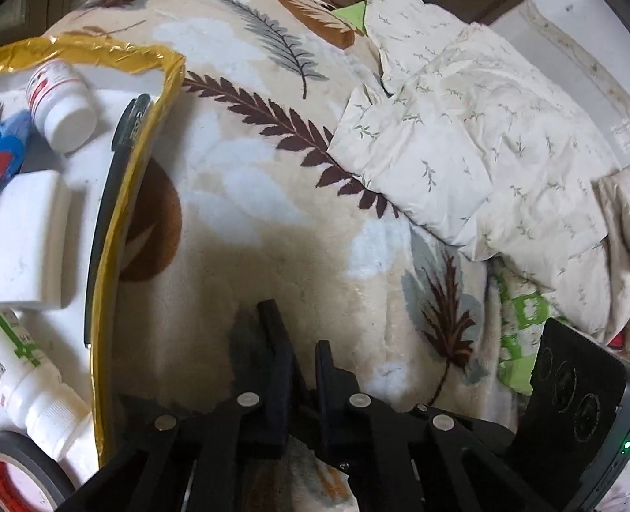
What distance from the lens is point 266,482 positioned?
0.330 feet

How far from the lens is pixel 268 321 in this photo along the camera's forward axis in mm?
128

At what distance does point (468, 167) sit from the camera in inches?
8.19

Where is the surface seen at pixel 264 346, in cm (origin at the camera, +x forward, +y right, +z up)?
(12.8, -2.5, -4.4)

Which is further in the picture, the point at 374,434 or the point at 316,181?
the point at 316,181

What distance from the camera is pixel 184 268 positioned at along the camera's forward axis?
0.119m

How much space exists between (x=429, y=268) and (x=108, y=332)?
0.225 meters

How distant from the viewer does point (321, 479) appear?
115 mm

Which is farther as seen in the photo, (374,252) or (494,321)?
(494,321)

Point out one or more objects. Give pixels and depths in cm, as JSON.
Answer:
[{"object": "tray", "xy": [129, 207], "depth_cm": 8.3}]

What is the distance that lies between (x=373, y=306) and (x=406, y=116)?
15.9 centimetres

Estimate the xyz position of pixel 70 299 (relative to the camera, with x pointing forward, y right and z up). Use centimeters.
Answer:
(8.1, -10.5, -1.6)

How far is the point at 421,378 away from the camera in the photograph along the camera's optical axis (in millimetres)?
173

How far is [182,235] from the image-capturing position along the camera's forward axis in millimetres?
123

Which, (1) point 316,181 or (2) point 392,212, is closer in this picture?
(1) point 316,181

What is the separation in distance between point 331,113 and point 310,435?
23.3 centimetres

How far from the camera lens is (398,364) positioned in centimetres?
16.6
